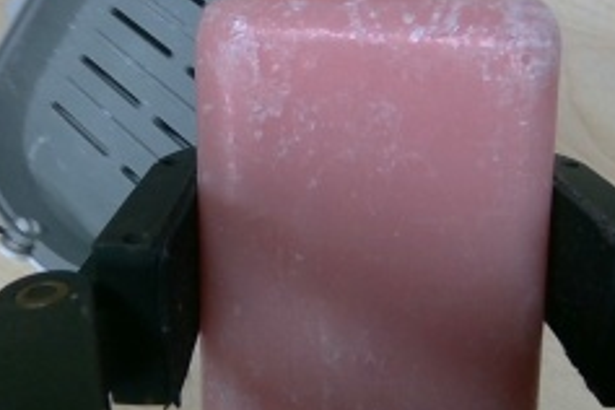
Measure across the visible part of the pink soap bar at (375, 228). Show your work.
True size: about 4.8 cm
Endpoints: (203, 228), (546, 228)
Size in the image = 546 - 203 = 343 px
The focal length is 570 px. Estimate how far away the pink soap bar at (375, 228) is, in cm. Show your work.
Distance from the camera = focal length * true size / size in the image = 570 * 4.8 / 343 = 8.0 cm
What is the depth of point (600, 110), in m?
0.177
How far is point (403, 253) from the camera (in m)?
0.077
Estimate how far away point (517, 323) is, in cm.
7.8
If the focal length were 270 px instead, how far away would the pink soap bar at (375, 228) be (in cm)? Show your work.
Distance from the camera = focal length * true size / size in the image = 270 * 4.8 / 343 = 3.8 cm
